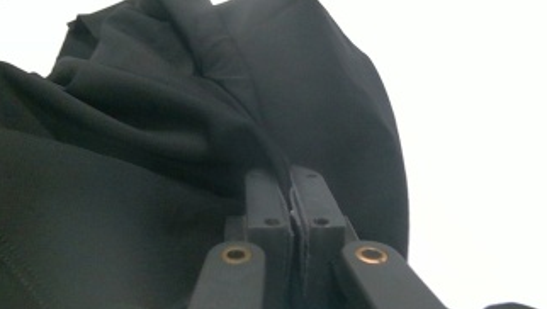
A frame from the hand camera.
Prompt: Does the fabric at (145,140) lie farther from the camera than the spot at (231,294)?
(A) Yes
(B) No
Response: (A)

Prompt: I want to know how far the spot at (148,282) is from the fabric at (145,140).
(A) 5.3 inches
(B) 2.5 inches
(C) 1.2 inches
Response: (B)

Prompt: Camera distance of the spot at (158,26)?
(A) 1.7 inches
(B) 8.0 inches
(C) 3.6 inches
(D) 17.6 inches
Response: (B)

